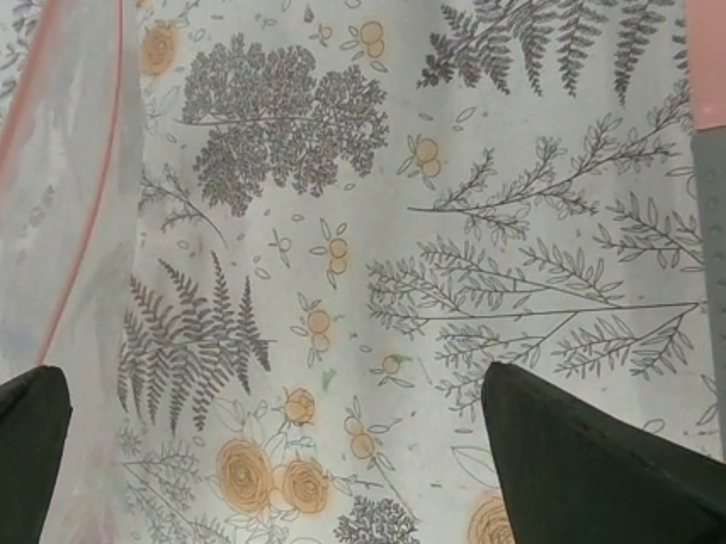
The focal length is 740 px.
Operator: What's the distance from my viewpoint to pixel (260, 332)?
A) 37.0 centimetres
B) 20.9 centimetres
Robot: A
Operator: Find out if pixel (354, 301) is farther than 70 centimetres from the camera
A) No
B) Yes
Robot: A
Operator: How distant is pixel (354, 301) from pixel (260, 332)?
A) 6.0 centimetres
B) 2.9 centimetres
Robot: A
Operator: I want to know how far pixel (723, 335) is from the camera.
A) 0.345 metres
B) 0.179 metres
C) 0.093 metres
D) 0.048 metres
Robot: B
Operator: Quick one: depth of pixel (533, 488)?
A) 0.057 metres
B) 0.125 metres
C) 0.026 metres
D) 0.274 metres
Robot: B
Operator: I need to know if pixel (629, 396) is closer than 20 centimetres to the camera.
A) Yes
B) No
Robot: B
